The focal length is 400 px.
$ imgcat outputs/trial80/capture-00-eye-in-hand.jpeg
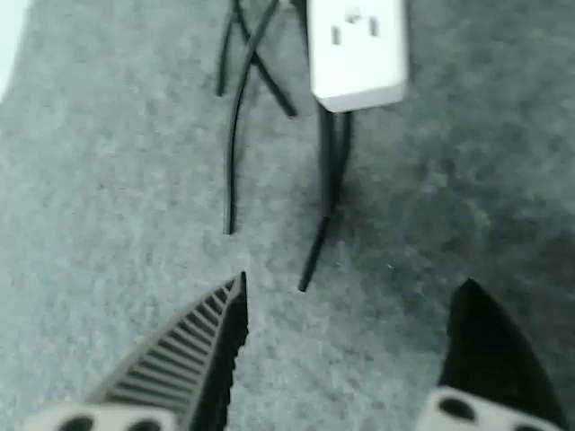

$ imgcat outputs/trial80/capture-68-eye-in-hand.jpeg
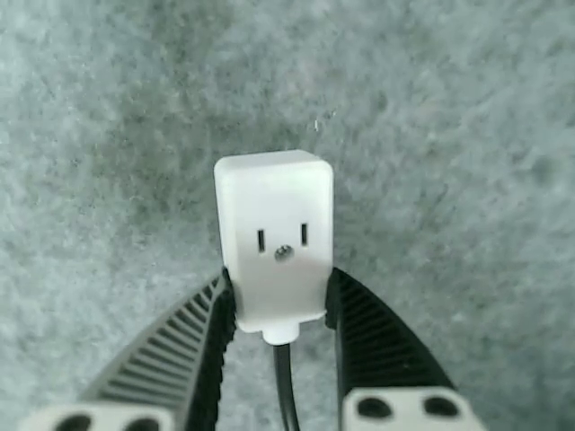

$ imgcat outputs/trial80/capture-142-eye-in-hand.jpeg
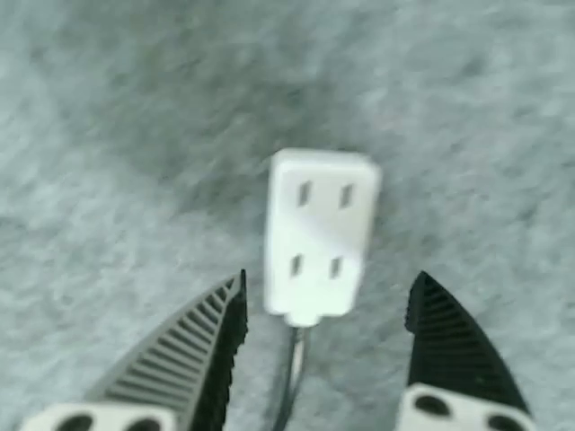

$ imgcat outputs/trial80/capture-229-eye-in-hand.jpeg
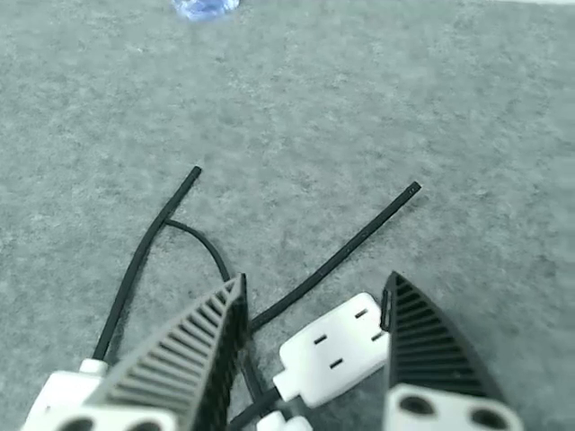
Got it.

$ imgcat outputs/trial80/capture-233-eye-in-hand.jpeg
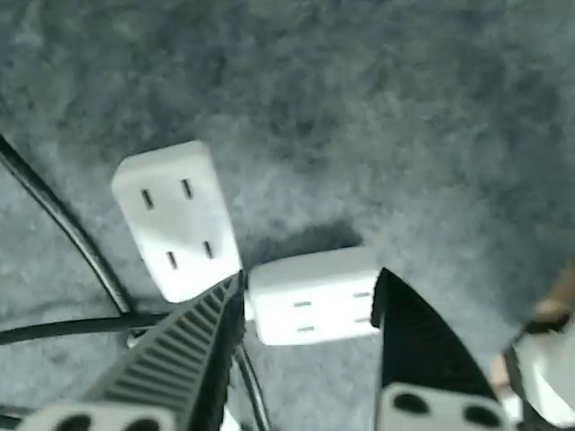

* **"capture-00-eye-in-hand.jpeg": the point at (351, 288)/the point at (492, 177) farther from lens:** the point at (351, 288)
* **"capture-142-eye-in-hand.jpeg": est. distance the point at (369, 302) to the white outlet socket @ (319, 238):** 4.4 centimeters
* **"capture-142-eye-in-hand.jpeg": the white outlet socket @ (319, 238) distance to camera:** 12.4 centimeters
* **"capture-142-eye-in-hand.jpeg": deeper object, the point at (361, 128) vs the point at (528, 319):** the point at (528, 319)
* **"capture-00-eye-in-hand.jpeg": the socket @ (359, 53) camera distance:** 13.0 centimeters
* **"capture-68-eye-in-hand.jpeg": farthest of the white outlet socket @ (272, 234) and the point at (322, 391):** the point at (322, 391)
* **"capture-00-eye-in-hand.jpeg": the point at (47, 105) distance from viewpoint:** 32.7 centimeters
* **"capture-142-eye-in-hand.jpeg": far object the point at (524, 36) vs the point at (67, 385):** the point at (67, 385)
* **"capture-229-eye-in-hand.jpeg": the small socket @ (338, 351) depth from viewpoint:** 17.5 centimeters
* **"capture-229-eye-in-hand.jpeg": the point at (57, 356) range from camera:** 20.3 centimeters
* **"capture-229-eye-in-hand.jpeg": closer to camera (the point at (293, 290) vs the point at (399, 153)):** the point at (293, 290)
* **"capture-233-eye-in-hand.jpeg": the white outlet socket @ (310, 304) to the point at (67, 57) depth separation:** 3.6 centimeters
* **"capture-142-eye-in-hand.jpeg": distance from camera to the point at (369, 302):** 15.3 centimeters
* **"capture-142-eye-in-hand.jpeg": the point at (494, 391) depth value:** 7.7 centimeters
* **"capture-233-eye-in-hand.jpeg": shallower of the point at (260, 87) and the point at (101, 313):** the point at (260, 87)
